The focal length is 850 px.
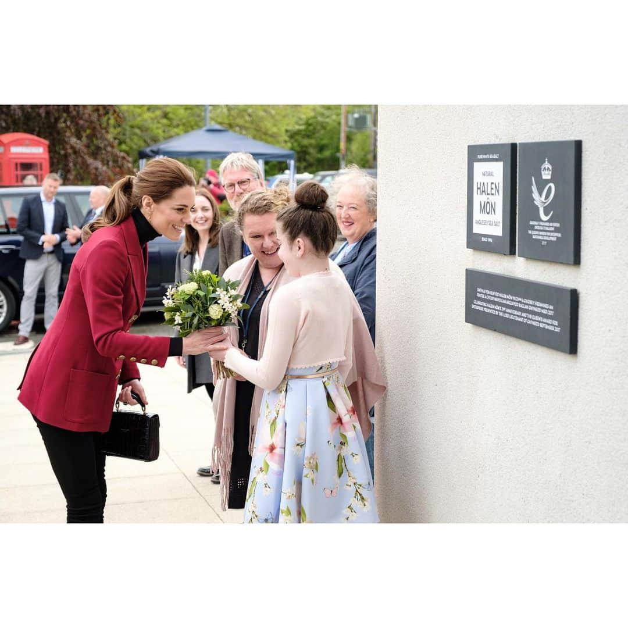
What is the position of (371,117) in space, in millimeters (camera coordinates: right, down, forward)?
(2998, -10273, 44656)

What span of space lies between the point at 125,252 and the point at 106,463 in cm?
342

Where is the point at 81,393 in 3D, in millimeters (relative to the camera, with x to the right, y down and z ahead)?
(-994, 339, 3641)

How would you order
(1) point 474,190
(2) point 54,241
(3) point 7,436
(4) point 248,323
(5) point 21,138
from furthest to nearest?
(5) point 21,138
(2) point 54,241
(3) point 7,436
(4) point 248,323
(1) point 474,190

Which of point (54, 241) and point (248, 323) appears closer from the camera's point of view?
point (248, 323)

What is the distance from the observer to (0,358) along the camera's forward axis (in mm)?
10453

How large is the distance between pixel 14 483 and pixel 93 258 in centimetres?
313

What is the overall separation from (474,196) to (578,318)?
83 centimetres

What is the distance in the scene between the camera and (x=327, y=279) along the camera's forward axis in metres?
3.59

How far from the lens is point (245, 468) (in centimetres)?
431

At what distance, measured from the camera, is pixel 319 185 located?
11.9ft

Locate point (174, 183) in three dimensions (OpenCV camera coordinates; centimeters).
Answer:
(-61, -57, 371)

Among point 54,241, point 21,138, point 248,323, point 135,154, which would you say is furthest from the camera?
point 135,154

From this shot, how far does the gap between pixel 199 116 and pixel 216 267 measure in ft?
89.6

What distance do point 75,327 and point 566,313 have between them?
2.02 meters

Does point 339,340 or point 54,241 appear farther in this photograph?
point 54,241

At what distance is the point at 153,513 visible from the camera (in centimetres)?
546

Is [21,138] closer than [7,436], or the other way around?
[7,436]

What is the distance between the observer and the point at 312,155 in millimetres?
47094

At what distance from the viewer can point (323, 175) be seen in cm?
2570

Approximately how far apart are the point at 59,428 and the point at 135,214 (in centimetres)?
98

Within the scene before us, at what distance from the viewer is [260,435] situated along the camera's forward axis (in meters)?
3.79

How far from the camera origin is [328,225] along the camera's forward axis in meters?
3.62
